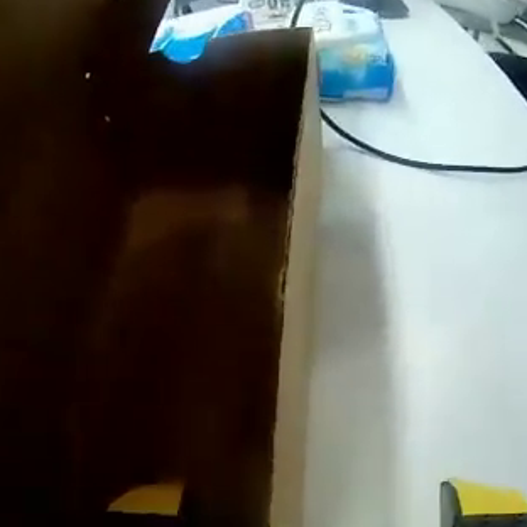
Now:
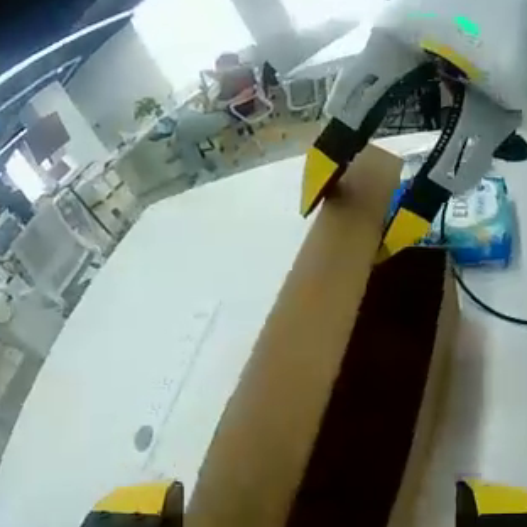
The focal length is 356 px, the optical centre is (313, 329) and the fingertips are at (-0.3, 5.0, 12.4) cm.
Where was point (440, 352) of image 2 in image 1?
[305, 200]
